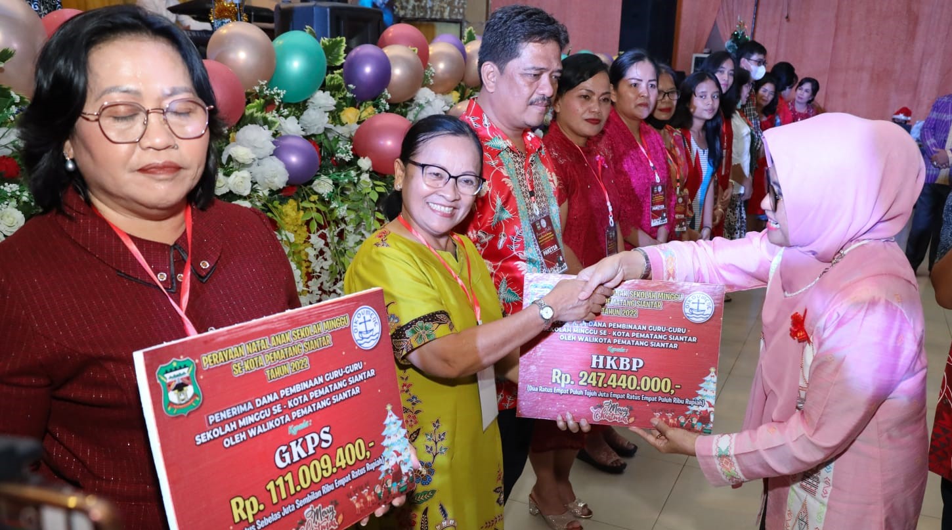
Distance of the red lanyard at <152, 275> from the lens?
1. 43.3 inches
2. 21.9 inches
1
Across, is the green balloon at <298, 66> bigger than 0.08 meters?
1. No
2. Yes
2
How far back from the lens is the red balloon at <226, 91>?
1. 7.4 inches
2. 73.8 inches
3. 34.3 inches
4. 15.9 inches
2
